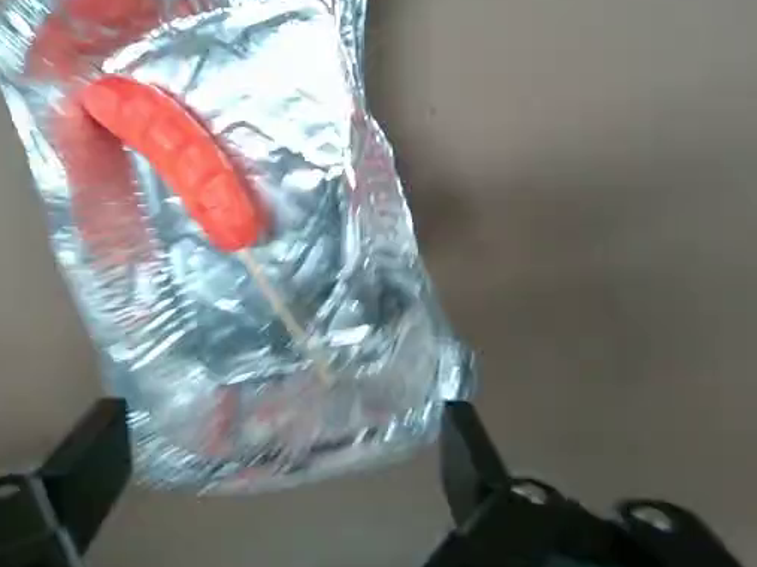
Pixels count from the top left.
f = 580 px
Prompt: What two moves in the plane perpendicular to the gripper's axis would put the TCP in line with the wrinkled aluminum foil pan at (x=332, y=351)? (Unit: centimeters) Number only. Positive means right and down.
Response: [+1.2, +2.4]

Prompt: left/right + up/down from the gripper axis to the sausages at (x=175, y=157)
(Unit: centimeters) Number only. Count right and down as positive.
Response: [-5.7, -6.7]

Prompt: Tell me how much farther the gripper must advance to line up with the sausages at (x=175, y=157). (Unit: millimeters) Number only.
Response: 109

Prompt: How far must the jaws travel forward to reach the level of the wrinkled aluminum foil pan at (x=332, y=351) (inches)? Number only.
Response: 4.5

